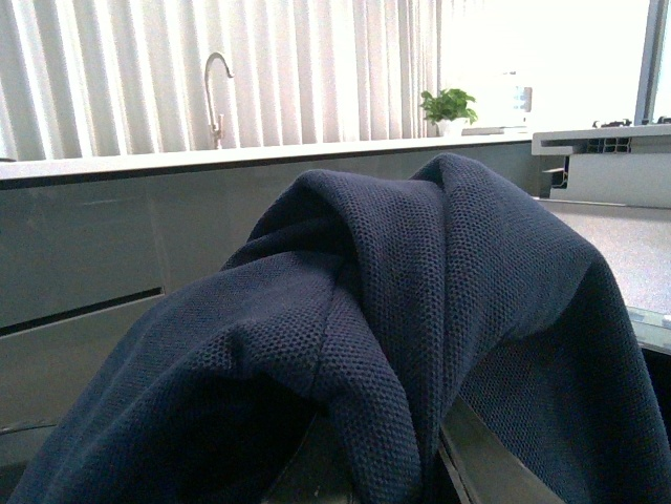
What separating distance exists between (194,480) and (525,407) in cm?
7.9

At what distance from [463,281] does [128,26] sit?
178.7 centimetres

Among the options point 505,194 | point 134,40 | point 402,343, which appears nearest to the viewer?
point 402,343

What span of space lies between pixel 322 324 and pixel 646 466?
0.295 feet

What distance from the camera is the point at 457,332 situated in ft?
0.23

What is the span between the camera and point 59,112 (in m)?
1.42

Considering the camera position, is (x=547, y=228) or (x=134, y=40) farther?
(x=134, y=40)

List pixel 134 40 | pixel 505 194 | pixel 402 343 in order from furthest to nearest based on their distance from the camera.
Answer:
pixel 134 40 > pixel 505 194 > pixel 402 343

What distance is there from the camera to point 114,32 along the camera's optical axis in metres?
1.47

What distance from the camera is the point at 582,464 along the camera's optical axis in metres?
0.10

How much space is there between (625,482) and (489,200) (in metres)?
0.08

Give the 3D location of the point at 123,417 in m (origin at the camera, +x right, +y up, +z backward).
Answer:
(-0.036, -0.027, -0.070)

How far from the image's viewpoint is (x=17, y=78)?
4.371 feet

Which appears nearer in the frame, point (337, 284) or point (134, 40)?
point (337, 284)

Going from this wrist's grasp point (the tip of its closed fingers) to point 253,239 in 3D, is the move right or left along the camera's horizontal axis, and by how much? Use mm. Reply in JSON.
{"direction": "left", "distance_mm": 29}

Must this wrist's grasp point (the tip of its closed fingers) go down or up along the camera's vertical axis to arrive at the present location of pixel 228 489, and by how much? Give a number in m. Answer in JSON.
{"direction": "down", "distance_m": 0.025}

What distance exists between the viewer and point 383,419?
61 millimetres

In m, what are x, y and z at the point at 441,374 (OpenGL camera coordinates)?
(0.017, -0.019, -0.067)

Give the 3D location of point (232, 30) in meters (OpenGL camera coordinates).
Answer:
(-0.452, 0.983, -1.805)

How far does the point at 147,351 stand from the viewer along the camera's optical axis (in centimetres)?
8.3

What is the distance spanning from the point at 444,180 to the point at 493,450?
0.05 metres

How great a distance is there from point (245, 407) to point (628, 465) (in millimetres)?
93

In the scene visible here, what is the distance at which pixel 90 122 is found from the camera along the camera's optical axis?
1482mm

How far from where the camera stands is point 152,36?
156.5 cm

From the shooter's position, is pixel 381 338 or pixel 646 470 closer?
pixel 381 338

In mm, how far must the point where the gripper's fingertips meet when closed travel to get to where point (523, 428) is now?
44

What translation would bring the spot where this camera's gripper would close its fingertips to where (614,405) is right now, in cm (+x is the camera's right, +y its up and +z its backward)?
(6.1, -1.4, -0.2)
